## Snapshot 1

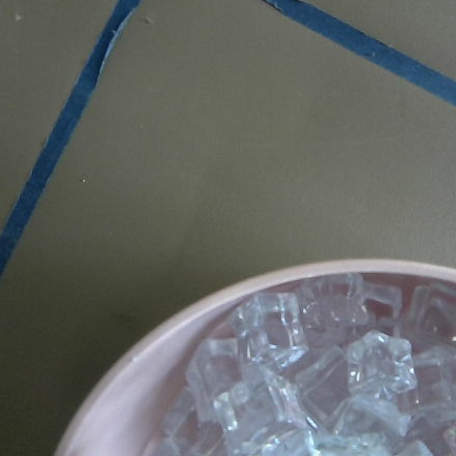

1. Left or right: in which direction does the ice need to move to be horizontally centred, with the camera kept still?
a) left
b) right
a)
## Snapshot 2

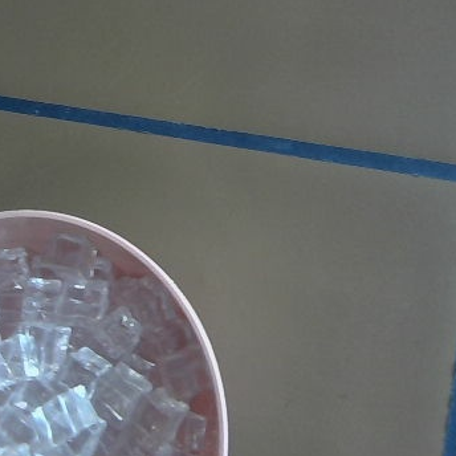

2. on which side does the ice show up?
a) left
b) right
a)
